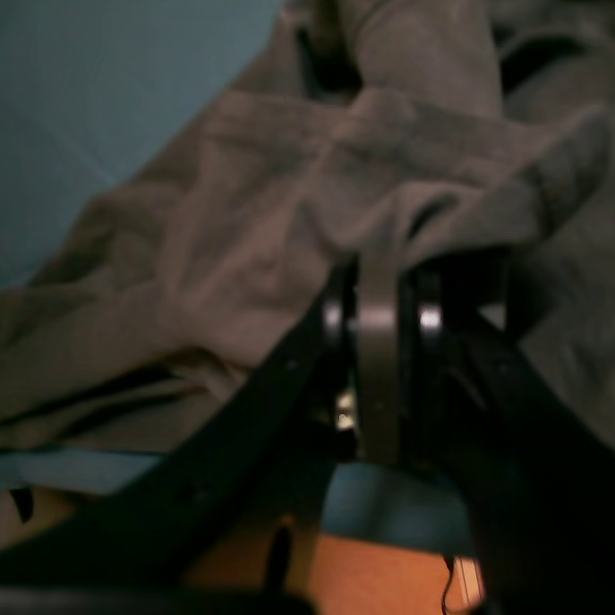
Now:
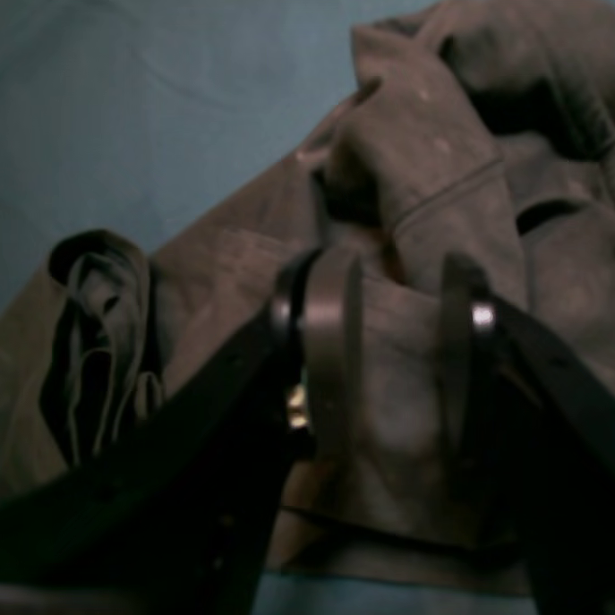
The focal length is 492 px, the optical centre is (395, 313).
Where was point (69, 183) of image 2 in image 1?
[82, 93]
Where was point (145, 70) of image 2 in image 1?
out of view
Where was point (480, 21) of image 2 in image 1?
out of view
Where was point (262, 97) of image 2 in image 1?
out of view
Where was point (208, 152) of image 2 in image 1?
[209, 42]
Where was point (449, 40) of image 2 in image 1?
out of view
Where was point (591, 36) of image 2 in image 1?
out of view
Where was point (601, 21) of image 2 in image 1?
out of view
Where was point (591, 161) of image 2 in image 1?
out of view
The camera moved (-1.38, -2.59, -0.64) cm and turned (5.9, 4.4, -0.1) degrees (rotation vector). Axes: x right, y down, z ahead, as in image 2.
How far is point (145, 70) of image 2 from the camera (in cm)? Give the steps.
In image 1: out of view, so can't triangulate
Depth ≈ 28.4 cm
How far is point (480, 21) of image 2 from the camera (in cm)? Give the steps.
In image 1: out of view, so can't triangulate
Depth ≈ 14.4 cm
